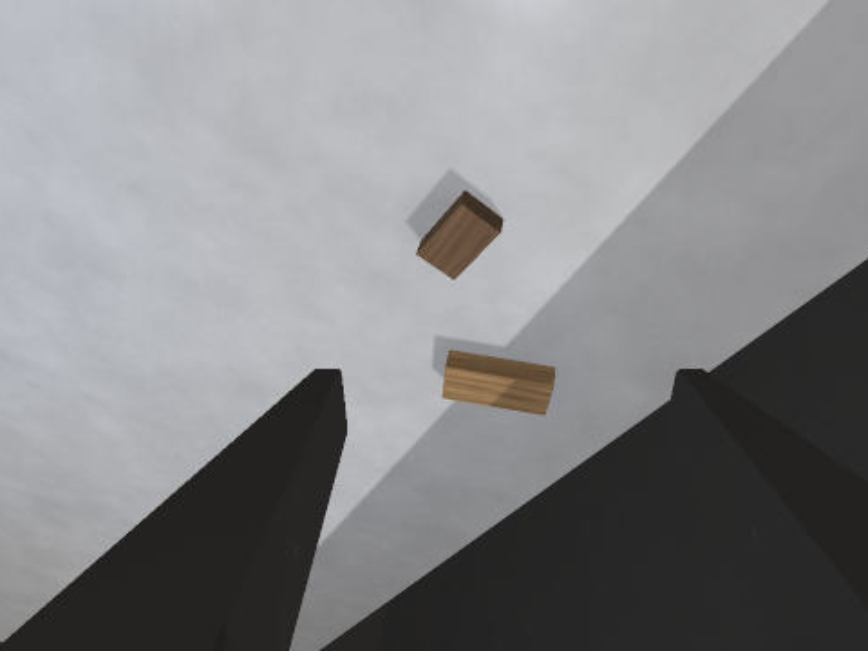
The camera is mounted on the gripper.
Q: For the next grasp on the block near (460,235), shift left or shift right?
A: left
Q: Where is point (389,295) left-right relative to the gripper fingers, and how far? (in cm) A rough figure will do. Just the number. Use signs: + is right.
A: -6
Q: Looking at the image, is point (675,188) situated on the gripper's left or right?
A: right
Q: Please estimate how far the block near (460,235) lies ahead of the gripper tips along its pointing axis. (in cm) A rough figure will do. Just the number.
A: 22
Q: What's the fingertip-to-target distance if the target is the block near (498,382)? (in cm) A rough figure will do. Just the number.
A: 29
